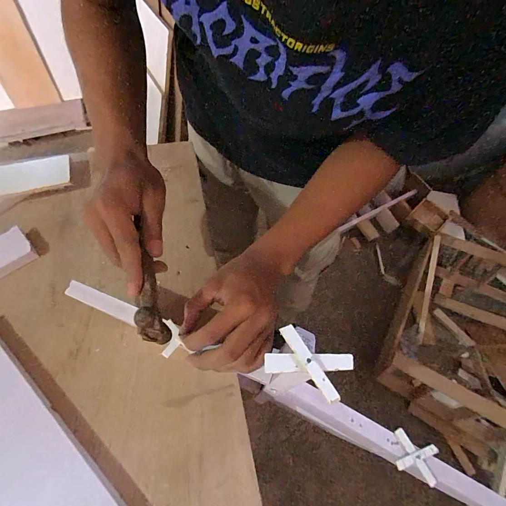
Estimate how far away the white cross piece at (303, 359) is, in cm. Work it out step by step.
Edge pixels: (263, 366), (340, 399)
Physical size ≈ 5.8 cm
Size in the image = sqrt((340 - 263)^2 + (399 - 366)^2) = 84 px
Focal length ≈ 290 px
Depth = focal length * physical size / size in the image = 290 * 5.8 / 84 = 20.0 cm
